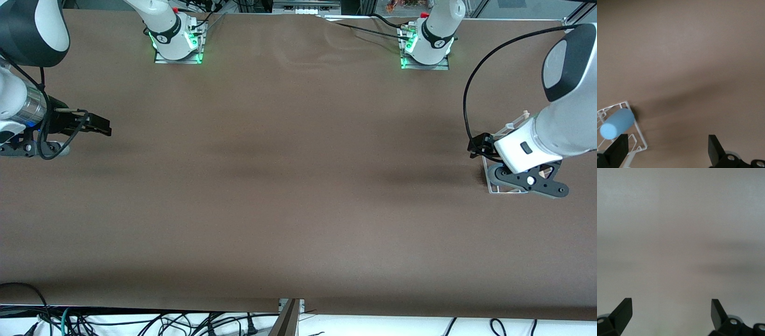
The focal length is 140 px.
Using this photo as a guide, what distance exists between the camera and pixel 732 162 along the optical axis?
97mm

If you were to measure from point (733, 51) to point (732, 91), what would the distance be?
0.148 m

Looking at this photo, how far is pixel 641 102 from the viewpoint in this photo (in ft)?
1.783

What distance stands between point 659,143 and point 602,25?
1.698 feet

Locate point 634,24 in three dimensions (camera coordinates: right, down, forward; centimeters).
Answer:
(-16.7, -21.2, 48.1)

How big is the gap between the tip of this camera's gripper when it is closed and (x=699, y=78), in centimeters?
37.5

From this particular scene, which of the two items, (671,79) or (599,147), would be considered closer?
(671,79)

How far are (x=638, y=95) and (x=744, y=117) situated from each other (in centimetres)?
43.6

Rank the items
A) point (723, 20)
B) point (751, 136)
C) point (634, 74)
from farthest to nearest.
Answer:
point (751, 136) → point (634, 74) → point (723, 20)

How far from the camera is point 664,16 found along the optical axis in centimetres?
47.4

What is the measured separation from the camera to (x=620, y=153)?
0.129 m

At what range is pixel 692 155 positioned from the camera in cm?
59.2

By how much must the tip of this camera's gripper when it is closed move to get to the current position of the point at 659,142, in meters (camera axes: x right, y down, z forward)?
(-0.081, 0.192, 0.419)

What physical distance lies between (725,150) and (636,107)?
1.367 feet

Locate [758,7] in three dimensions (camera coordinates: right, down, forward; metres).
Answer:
(0.261, -0.257, 0.465)

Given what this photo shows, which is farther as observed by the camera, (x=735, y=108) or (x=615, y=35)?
(x=735, y=108)

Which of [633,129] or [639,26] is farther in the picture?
[633,129]

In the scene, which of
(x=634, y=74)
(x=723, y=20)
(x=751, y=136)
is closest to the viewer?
(x=723, y=20)

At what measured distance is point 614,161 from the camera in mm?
118

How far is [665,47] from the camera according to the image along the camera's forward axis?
496mm

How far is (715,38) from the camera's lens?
487mm

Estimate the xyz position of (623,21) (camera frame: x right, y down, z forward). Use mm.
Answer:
(-208, -222, 479)

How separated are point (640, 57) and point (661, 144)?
37.6 centimetres

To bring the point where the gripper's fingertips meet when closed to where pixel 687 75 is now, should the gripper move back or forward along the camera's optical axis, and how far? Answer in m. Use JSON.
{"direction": "forward", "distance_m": 0.354}

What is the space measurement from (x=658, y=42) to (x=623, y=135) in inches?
16.10

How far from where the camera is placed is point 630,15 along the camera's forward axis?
474 millimetres

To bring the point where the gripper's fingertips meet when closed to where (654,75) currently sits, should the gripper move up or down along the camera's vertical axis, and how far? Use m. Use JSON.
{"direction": "up", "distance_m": 0.097}
